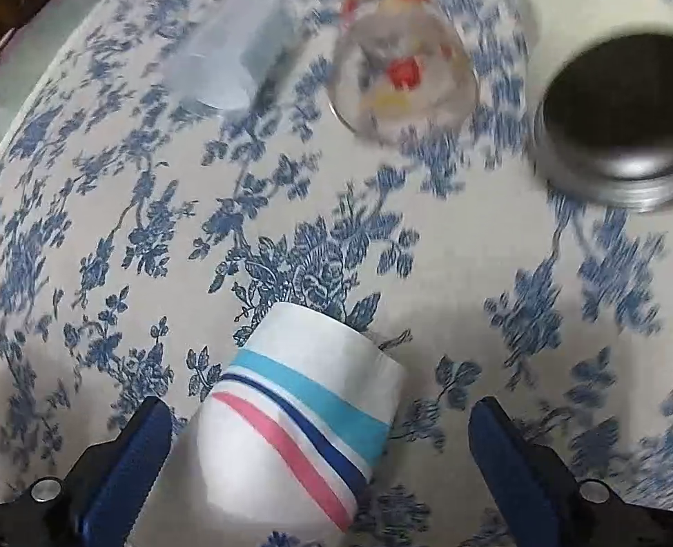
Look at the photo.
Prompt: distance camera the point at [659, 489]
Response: 11.1 centimeters.

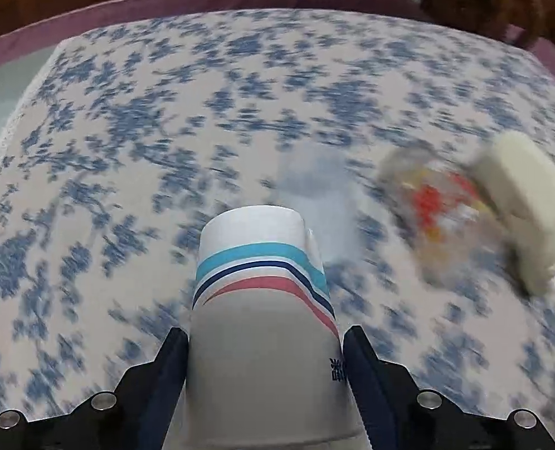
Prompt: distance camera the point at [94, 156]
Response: 30.3 centimeters.

